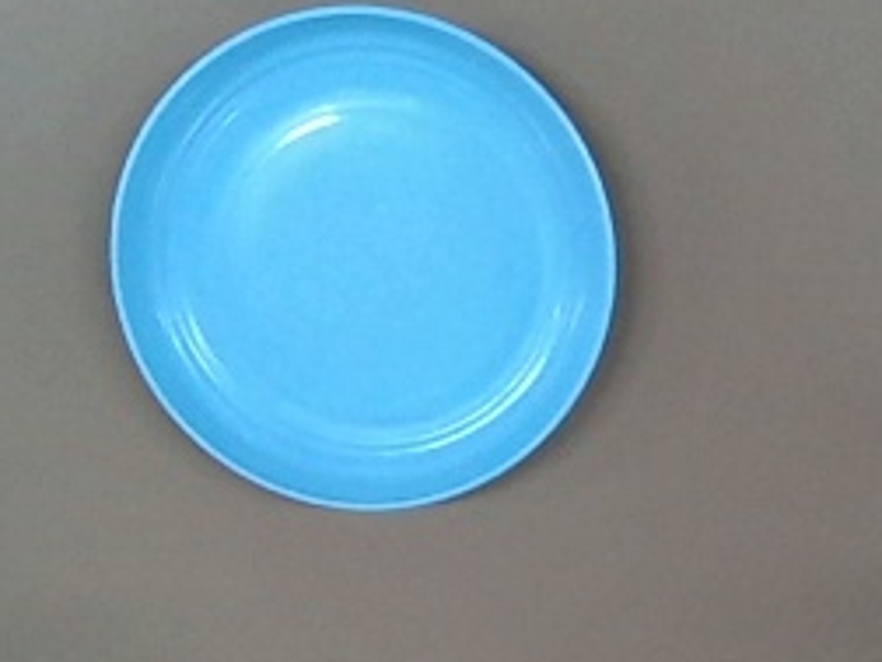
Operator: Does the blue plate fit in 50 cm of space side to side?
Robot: Yes
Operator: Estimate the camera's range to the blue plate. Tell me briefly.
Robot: Approximately 55.1 cm.
